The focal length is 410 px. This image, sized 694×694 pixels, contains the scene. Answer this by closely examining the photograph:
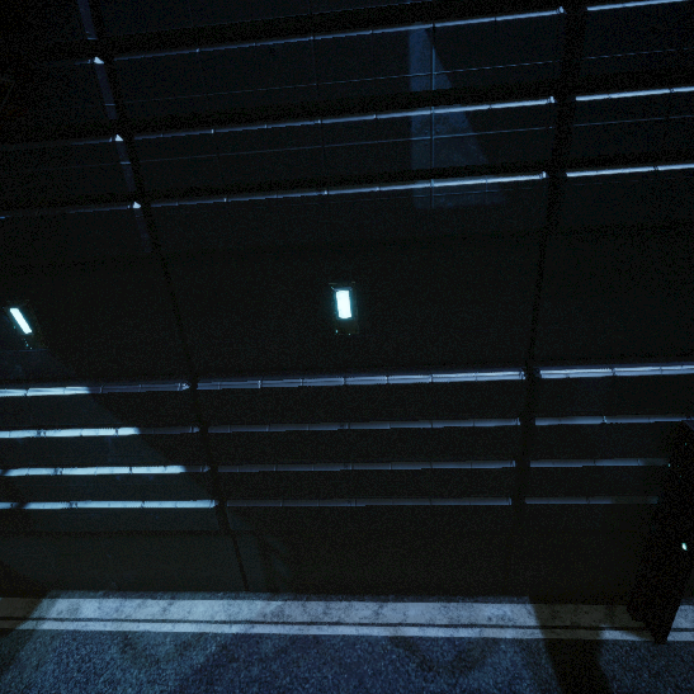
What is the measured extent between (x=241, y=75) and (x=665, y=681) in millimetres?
12606

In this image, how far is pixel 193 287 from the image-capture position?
676 cm

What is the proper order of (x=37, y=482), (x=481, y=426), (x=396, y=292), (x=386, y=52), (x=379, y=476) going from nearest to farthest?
(x=386, y=52) → (x=396, y=292) → (x=481, y=426) → (x=379, y=476) → (x=37, y=482)

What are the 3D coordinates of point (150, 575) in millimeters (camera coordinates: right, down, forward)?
(-4709, 5454, 10043)

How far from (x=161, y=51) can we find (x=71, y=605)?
476 inches

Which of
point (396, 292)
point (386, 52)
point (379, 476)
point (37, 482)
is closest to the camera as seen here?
point (386, 52)

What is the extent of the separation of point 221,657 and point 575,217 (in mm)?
10744

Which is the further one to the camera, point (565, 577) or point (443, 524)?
point (565, 577)

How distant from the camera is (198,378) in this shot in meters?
7.57

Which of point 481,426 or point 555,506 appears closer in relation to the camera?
point 481,426

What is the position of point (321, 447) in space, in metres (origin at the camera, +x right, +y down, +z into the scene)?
(-0.47, 1.88, 7.77)

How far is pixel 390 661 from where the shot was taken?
8590 mm

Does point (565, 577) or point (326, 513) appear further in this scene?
point (565, 577)

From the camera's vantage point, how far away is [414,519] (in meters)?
8.41

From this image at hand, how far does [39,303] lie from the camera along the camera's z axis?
7.08 metres

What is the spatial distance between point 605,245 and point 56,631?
1377cm

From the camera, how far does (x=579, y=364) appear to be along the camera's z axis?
22.9ft

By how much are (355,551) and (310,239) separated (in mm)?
6956

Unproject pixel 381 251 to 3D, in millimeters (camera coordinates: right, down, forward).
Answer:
(540, -1499, 6298)

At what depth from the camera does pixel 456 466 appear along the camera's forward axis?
25.6 feet

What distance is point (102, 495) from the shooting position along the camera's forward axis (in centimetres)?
869

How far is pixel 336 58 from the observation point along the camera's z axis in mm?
5038

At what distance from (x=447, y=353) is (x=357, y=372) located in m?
1.62
